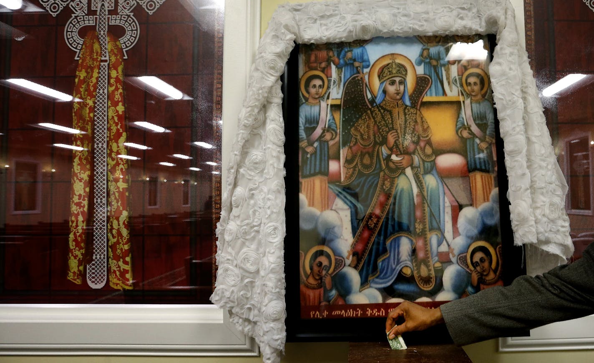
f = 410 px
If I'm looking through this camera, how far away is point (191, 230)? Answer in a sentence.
It's roughly 4.3 ft from the lens.
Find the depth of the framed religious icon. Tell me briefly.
Looks like 4.0 ft.
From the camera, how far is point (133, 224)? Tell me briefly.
4.3 ft, roughly.
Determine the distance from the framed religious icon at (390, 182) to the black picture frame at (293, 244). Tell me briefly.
~1.1 ft
